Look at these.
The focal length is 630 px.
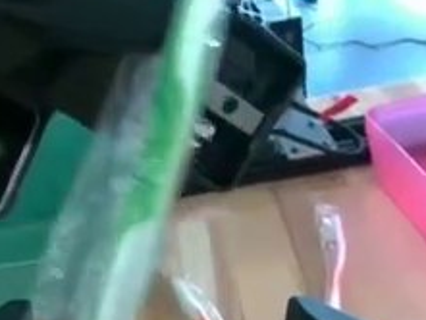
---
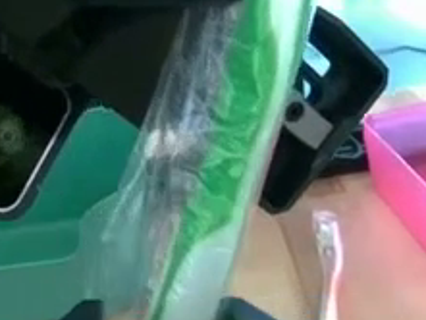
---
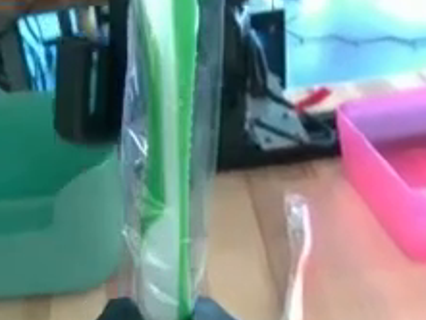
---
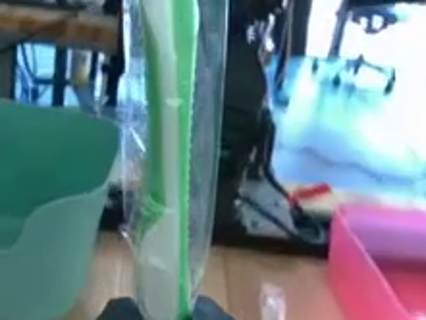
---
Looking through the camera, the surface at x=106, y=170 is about 55.1 centimeters away.
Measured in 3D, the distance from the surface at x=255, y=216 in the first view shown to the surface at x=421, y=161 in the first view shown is 17.0 centimeters.
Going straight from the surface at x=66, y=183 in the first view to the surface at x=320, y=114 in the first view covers 27.8 centimeters.
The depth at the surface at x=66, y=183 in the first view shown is 61.2 centimeters.
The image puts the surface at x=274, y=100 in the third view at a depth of 72.1 centimeters.
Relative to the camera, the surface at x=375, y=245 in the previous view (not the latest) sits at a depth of 54.4 centimeters.
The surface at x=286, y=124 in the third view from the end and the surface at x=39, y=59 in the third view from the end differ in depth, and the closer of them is the surface at x=39, y=59 in the third view from the end.
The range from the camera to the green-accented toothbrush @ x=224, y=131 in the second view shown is 9.6 centimeters.
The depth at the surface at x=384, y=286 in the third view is 49.9 centimeters.
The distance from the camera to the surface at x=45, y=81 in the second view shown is 17.8 centimeters.
